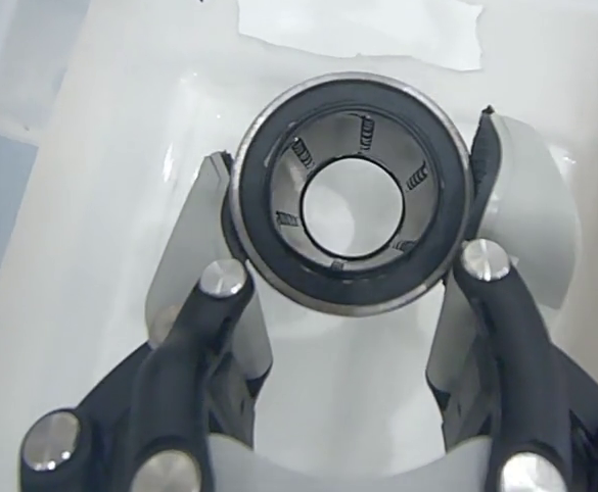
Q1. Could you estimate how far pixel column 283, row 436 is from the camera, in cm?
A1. 20.5

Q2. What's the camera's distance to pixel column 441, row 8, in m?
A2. 0.115

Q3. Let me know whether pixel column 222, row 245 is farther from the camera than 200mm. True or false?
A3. false

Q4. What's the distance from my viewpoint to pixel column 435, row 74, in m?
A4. 0.159

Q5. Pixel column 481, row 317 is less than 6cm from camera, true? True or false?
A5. false

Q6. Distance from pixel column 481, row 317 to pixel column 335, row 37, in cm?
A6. 10.5

